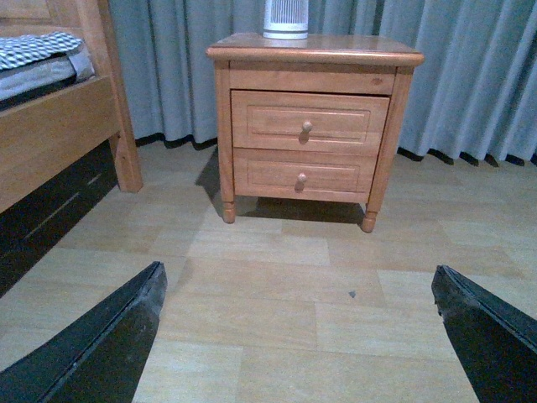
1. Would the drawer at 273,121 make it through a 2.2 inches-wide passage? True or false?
false
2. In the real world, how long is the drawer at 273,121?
That's around 14.1 inches.
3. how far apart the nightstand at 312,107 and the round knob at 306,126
Close to 1.8 inches.
